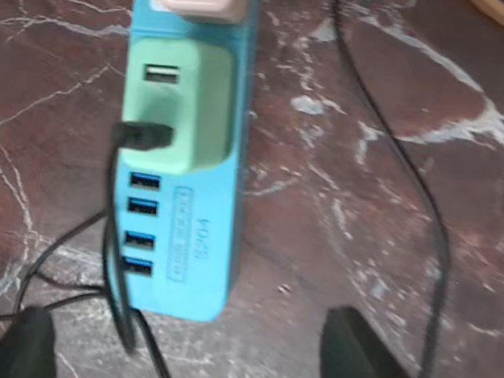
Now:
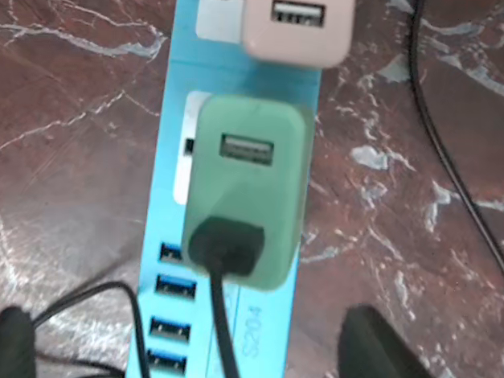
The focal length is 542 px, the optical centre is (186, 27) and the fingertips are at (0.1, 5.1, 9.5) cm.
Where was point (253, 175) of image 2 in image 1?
[164, 90]
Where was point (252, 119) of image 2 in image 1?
[165, 52]
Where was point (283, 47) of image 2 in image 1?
[186, 0]
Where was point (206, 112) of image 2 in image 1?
[137, 53]
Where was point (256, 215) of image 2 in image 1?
[167, 118]
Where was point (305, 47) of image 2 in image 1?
out of view
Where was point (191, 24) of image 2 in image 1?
[147, 0]
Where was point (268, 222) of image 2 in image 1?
[176, 123]
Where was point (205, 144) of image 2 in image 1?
[135, 75]
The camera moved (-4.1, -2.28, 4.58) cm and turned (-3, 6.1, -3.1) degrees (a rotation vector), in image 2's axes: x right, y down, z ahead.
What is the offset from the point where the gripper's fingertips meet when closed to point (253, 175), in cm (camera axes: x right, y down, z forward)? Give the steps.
Same point in image 1: (164, 90)
Lens distortion: small
Without the rotation = (164, 90) rotated by (3, -6.1, 3.1) degrees = (103, 59)
Shift in x = 103 - 253 = -150 px
Pixels from centre = 103 - 186 = -83 px
Depth = (focal length * move right - pixels from centre * move ahead) / shift = (542 * (-4.1) - (-83) * 4.58) / (-150) = (-2222.2 - (-380.14)) / (-150) = -1842.06 / (-150) = 12.3 cm
Right of the camera ~ 1.5 cm
Down from the camera ~ 3.1 cm
From the fingertips = (right, down, depth) - fingertips = (1.5, 3.1, 12.3) - (0.1, 5.1, 9.5) = (1.4, -2.0, 2.8) cm
Is that point where the fingertips would close? no
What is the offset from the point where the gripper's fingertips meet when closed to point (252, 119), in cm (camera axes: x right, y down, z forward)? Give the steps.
Same point in image 1: (165, 52)
Lens distortion: small
Without the rotation = (165, 52) rotated by (3, -6.1, 3.1) degrees = (106, 21)
Shift in x = 106 - 252 = -146 px
Pixels from centre = 106 - 186 = -80 px
Depth = (focal length * move right - pixels from centre * move ahead) / shift = (542 * (-4.1) - (-80) * 4.58) / (-146) = (-2222.2 - (-366.4)) / (-146) = -1855.8 / (-146) = 12.7 cm
Right of the camera ~ 1.5 cm
Down from the camera ~ 2.0 cm
From the fingertips = (right, down, depth) - fingertips = (1.5, 2.0, 12.7) - (0.1, 5.1, 9.5) = (1.4, -3.1, 3.2) cm
Is that point where the fingertips would close? no
